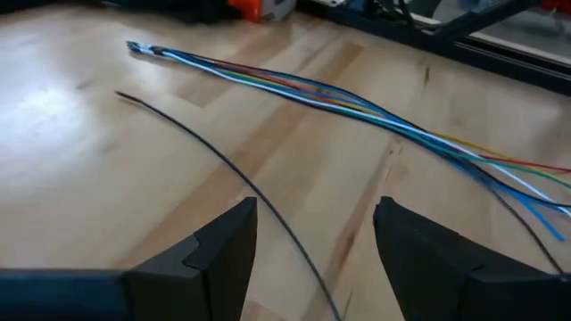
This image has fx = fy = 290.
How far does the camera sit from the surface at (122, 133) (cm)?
25 centimeters.
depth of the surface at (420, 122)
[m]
0.32 meters.
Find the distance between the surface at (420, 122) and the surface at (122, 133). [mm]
296 millimeters.
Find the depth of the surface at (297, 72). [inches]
14 inches.
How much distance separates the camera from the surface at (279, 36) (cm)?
43 centimeters.
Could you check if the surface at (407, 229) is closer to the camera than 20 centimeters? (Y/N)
Y.
